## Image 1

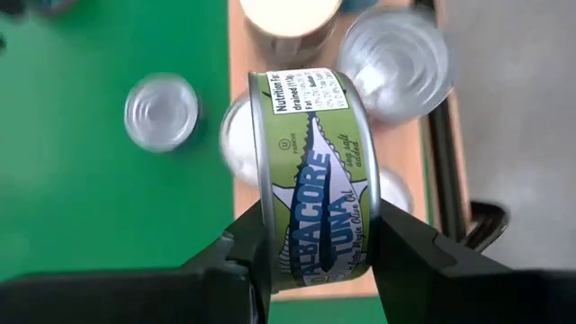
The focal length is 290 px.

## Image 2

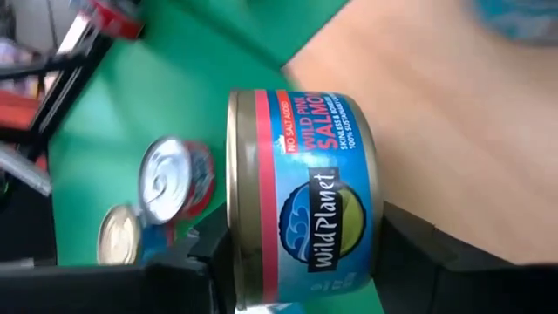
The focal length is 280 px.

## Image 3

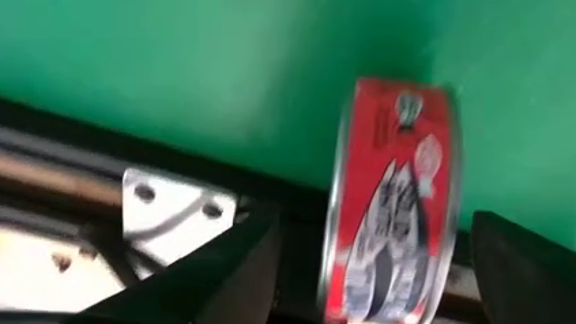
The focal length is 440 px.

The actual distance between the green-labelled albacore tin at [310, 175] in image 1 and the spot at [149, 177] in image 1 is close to 12.8 inches.
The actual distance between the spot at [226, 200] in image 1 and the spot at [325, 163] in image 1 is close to 11.2 inches.
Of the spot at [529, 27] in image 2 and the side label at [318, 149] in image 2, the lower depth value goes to the side label at [318, 149] in image 2.
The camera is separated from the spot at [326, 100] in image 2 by 4.0 inches.
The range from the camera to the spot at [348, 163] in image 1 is 3.2 inches.
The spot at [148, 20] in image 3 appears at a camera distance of 6.3 inches.
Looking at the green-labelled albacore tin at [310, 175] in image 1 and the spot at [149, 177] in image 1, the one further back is the spot at [149, 177] in image 1.
